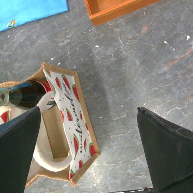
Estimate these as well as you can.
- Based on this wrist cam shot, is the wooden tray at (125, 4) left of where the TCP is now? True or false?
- False
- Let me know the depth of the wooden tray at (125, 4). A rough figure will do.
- 36 centimetres
